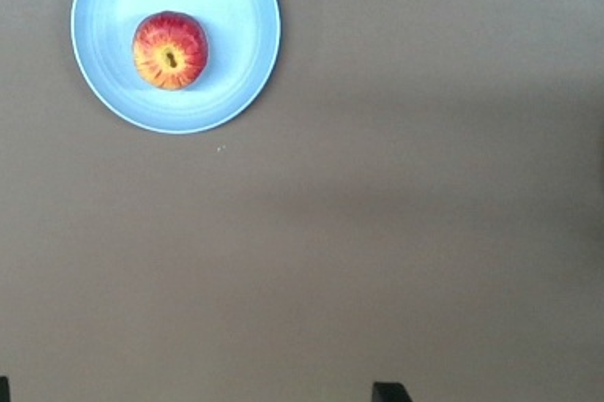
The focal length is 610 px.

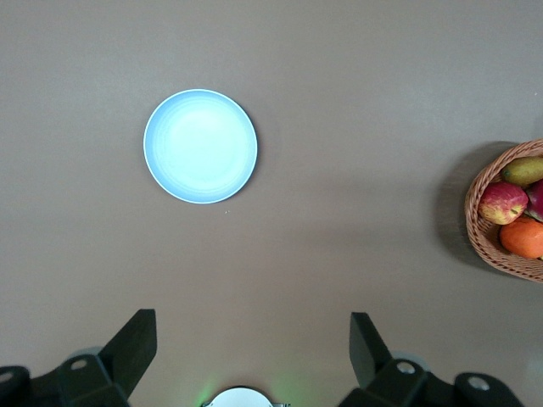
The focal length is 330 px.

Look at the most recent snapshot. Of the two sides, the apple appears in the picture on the right.
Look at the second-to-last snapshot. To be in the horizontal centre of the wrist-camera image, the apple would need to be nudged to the right.
